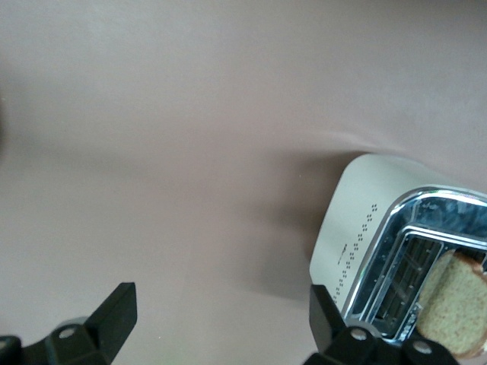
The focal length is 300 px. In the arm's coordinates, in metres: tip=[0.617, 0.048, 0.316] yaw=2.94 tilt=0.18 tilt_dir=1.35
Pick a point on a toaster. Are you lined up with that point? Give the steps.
Toaster: pixel (364, 229)
Where the gripper would land: (237, 161)
Error right in the picture: about 0.152 m
Error up in the picture: about -0.050 m
Picture right, in the arm's axes = (cos(yaw), sin(yaw)) = (cos(2.94), sin(2.94)) = (-0.980, 0.200)
Picture up, in the arm's axes = (-sin(yaw), cos(yaw)) = (-0.200, -0.980)
Move = error right * picture right + error up * picture up = 0.152 * (-0.980, 0.200) + (-0.050) * (-0.200, -0.980) = (-0.139, 0.079) m
Goal = tip + move = (0.617, 0.048) + (-0.139, 0.079) = (0.478, 0.127) m
Distance to move = sqrt((-0.139)^2 + 0.079^2) = 0.160 m
Lined up (within 0.02 m)? 0.160 >= 0.02, so no
